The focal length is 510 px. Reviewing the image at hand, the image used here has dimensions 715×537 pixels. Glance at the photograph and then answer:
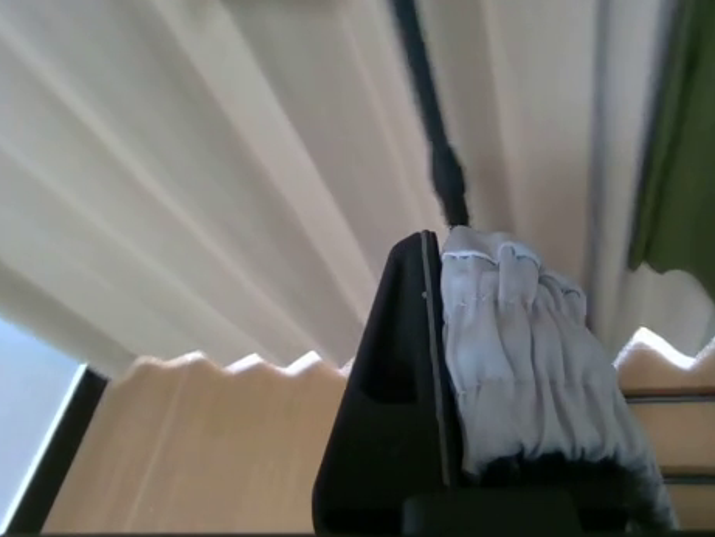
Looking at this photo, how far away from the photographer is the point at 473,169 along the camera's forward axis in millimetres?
758

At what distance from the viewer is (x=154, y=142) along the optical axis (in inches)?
31.72

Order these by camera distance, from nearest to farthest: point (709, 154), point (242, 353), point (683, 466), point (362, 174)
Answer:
point (709, 154), point (362, 174), point (683, 466), point (242, 353)

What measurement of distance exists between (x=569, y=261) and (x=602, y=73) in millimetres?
402

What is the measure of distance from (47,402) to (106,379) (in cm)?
17.0

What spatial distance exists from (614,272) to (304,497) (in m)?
0.921

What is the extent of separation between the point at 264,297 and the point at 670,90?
0.903 meters

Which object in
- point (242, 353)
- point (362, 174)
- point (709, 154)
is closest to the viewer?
point (709, 154)

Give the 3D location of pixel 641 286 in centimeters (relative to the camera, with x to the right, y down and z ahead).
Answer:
(57.3, 3.6, 96.2)

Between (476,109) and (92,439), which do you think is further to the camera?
(92,439)

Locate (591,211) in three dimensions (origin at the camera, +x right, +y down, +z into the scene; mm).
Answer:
(382, -92, 787)

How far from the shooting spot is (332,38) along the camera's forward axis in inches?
24.16

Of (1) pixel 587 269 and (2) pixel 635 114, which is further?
(1) pixel 587 269

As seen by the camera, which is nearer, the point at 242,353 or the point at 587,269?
the point at 587,269

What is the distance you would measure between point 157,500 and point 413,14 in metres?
1.451

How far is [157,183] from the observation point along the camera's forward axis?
35.23 inches

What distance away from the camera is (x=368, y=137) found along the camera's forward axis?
2.441 feet

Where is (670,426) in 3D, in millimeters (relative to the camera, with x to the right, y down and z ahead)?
(698, 351, 1050)

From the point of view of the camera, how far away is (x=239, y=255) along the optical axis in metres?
1.060

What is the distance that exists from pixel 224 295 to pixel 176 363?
0.568 m

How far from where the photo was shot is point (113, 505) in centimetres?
148.8

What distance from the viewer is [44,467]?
156.0cm

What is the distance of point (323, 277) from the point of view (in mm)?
1096
